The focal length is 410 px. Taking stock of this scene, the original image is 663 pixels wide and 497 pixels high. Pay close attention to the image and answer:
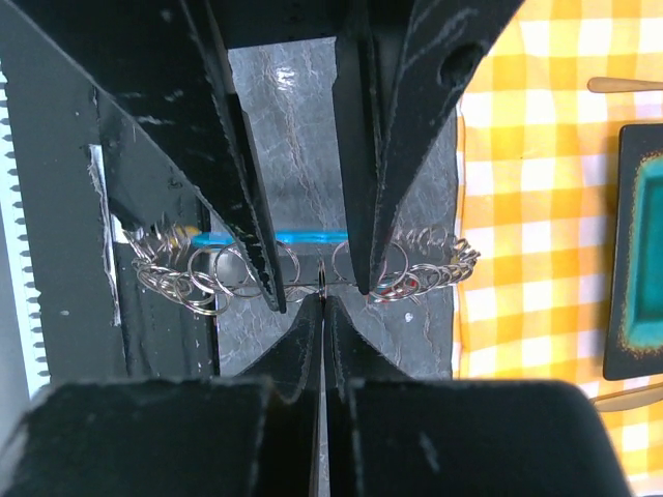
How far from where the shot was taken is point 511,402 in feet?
0.11

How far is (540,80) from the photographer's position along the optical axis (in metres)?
0.30

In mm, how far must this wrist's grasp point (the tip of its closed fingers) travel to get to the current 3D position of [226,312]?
172

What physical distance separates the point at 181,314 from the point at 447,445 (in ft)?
0.96

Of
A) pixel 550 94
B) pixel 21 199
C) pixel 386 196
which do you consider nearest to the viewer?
pixel 386 196

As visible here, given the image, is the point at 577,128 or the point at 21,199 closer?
the point at 21,199

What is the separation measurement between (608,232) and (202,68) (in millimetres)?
373

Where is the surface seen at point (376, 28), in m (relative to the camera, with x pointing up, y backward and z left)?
(0.041, -0.075, -0.009)

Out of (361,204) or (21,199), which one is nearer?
(361,204)

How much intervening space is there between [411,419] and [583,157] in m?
0.36

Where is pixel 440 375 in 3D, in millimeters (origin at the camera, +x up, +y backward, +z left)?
(-105, -337, -93)

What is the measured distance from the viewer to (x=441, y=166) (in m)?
0.31

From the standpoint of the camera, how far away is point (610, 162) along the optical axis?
0.33 metres

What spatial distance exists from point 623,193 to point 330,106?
235mm

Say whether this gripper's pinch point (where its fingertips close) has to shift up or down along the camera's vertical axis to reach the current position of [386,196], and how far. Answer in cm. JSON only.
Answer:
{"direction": "up", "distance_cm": 3.3}

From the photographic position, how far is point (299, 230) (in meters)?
0.30

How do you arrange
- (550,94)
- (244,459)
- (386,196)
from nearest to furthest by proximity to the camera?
(244,459)
(386,196)
(550,94)

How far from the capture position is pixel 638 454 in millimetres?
376

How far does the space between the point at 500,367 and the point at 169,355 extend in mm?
265

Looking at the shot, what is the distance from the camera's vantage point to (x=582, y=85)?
0.31 m

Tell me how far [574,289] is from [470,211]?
11.8 cm

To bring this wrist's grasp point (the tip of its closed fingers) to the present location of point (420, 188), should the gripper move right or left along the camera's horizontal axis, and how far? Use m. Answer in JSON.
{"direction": "right", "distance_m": 0.071}

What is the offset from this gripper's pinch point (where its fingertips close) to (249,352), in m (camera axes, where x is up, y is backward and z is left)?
(-0.058, -0.160, 0.060)

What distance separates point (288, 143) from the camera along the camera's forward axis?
0.29 meters

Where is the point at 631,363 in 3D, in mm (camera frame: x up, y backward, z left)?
(-97, -337, -254)

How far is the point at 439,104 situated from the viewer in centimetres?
7.7

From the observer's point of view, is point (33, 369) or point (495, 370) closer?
point (33, 369)
